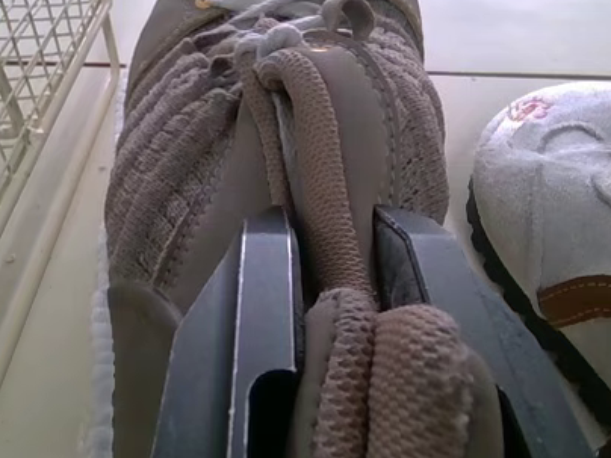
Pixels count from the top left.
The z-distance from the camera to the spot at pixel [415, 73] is 0.142 metres.
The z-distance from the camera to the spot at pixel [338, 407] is 0.063 metres.
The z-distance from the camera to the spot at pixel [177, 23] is 0.152 metres.
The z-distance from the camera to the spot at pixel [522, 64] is 0.274 metres.
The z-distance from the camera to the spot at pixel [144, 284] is 0.115 metres.
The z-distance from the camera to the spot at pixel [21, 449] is 0.149 metres.
